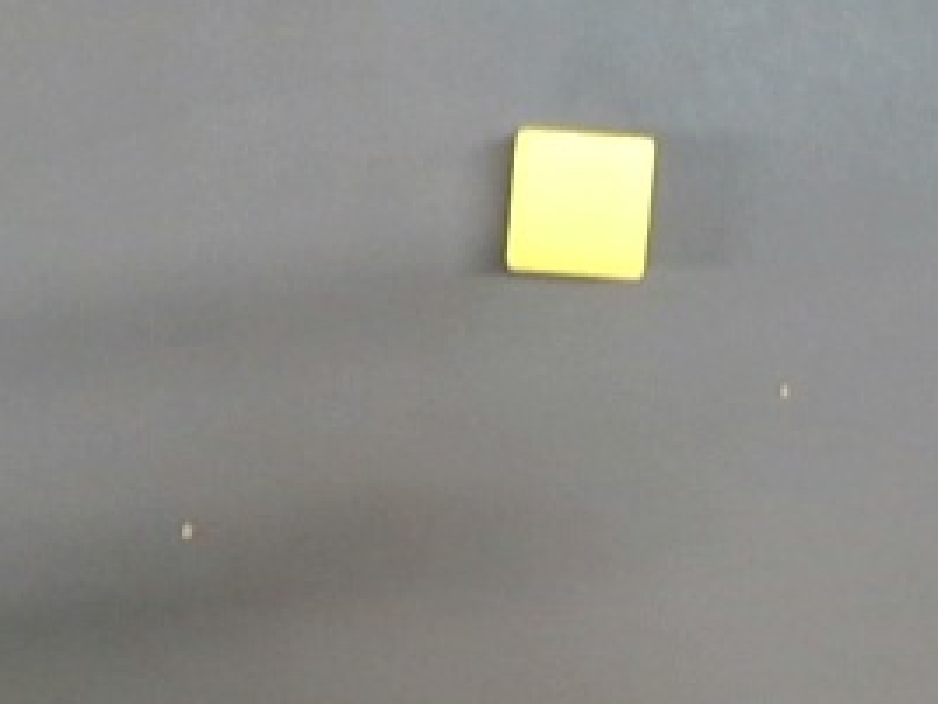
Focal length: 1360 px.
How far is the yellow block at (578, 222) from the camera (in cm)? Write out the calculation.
Actual size ≈ 5.3 cm
Endpoints: (575, 277), (585, 127)
Size in pixels = √((585 − 575)² + (277 − 127)²) = 150 px
Distance from the camera = focal length × actual size ÷ size in pixels = 1360 × 5.3 ÷ 150 = 48.1 cm
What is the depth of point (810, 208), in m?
0.519
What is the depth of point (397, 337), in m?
0.531
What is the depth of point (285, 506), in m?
0.544
